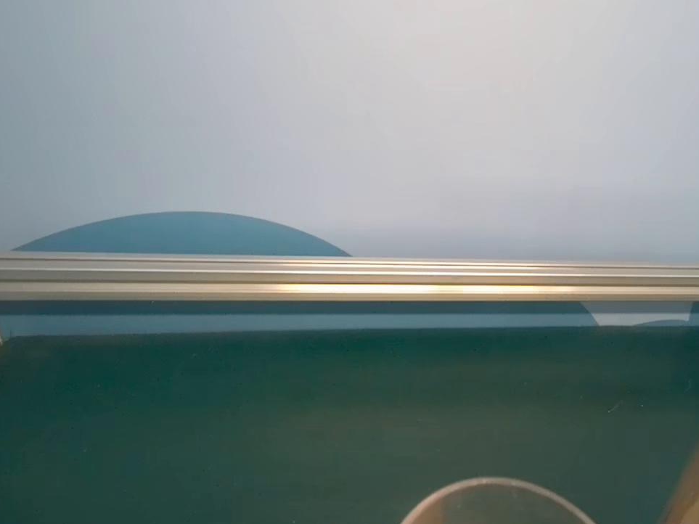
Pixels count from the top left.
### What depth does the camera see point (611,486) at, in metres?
0.334 m

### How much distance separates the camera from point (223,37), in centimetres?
40.3 cm

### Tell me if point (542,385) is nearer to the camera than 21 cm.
No

